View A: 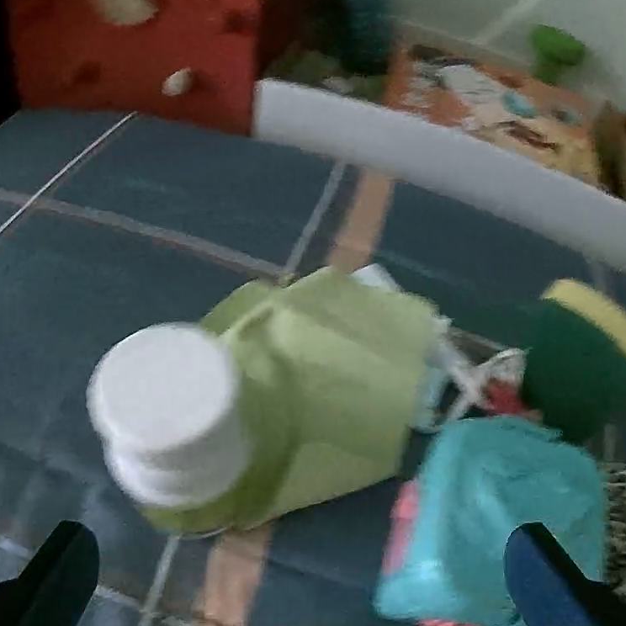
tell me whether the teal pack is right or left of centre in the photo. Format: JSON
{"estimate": "right"}
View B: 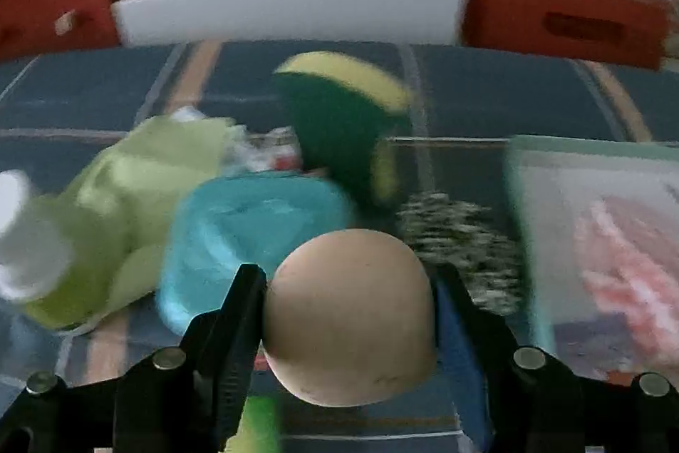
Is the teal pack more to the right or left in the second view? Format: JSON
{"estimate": "left"}
